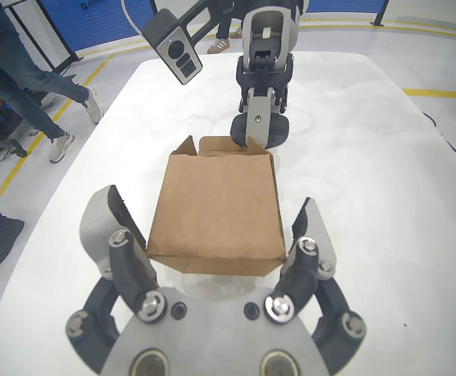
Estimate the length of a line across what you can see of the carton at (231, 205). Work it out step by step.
Real span ≈ 7.9 cm
Edges: (157, 202), (278, 208)
Span in pixels = √((278 - 157)² + (208 - 202)²) = 121 px
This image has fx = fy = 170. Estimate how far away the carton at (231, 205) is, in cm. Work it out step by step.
Depth = focal length · real span / span in pixels = 170 · 7.9 / 121 = 11.1 cm
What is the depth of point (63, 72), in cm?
237.2
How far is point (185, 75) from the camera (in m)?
0.200
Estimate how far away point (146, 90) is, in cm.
36.7
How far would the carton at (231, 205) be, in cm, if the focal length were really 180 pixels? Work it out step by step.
Depth = focal length · real span / span in pixels = 180 · 7.9 / 121 = 11.8 cm
